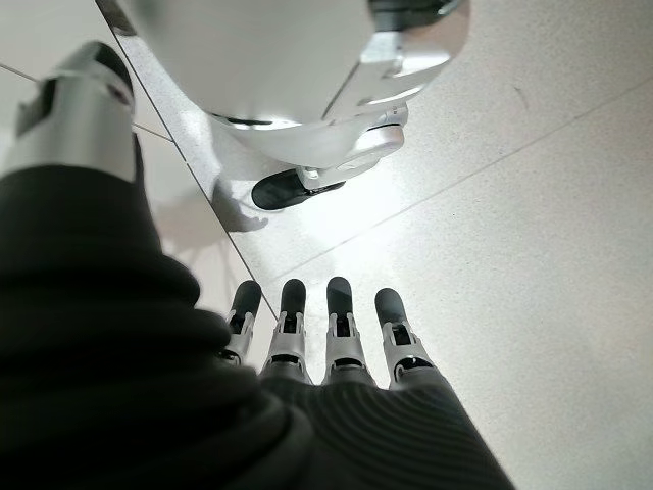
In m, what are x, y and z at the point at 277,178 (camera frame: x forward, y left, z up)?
(0.533, 0.042, 0.120)

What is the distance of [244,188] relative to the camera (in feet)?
1.795

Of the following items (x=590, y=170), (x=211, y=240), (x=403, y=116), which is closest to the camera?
(x=403, y=116)

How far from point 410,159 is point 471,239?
0.189 metres

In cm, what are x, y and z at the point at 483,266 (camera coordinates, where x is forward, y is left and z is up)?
(57.5, -34.4, -3.9)

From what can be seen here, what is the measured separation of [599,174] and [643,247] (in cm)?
17.6

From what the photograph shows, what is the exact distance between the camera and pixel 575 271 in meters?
0.577

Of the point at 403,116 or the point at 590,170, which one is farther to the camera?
the point at 590,170

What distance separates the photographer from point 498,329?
0.588 m

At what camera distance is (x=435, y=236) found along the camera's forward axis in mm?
568

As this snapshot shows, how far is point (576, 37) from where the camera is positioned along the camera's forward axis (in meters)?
0.525

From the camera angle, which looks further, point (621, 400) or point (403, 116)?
point (621, 400)

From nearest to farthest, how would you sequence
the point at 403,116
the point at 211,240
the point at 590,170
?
1. the point at 403,116
2. the point at 211,240
3. the point at 590,170

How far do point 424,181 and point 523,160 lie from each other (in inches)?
7.19

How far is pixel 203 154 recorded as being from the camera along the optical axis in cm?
53.5

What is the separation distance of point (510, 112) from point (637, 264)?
0.393m

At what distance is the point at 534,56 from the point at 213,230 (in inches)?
24.60

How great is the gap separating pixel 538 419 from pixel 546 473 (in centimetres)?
13.4

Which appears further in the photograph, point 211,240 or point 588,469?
point 588,469

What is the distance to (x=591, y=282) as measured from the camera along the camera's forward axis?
22.81 inches

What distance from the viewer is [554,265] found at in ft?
1.888

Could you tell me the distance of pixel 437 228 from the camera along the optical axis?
0.566 meters

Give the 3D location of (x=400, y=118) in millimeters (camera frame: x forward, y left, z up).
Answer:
(271, -88, 113)
